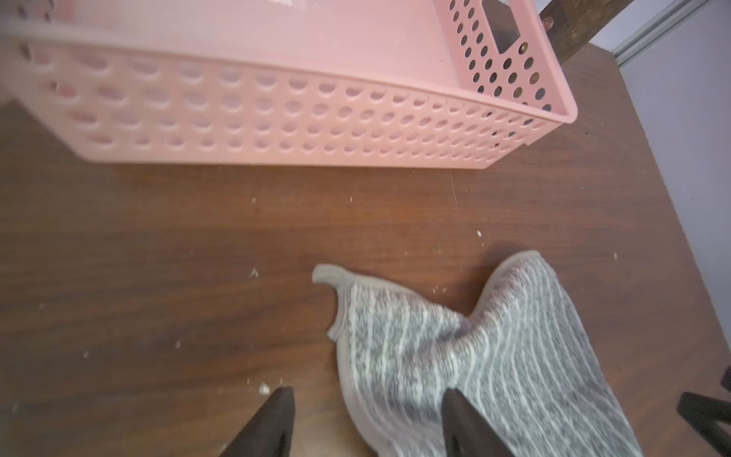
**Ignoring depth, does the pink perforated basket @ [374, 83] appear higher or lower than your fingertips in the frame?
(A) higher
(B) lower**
(A)

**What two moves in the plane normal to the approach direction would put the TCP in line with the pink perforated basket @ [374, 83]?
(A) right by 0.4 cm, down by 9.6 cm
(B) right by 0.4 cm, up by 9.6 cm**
(B)

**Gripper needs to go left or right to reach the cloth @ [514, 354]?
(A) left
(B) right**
(B)

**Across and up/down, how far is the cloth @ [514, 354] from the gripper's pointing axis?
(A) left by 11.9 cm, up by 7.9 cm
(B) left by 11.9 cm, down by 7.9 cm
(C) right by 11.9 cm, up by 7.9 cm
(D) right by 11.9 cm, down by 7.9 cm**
(D)

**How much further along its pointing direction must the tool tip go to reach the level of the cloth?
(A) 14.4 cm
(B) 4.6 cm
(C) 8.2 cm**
(C)

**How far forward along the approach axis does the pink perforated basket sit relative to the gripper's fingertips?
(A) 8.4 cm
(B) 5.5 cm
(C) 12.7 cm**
(A)

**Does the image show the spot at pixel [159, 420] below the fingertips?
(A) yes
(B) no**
(A)

